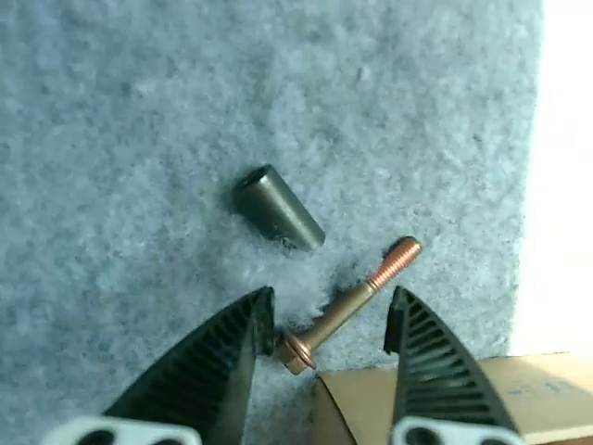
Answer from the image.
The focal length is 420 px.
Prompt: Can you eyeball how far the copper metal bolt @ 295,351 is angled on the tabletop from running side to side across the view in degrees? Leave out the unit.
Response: 38

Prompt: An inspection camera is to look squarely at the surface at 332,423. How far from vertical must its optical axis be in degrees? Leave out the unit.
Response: 86

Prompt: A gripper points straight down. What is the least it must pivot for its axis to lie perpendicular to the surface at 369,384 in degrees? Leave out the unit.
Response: 89

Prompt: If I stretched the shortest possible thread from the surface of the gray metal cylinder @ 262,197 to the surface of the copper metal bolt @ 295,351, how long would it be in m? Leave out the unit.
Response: 0.028

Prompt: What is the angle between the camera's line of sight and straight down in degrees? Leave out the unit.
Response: 22

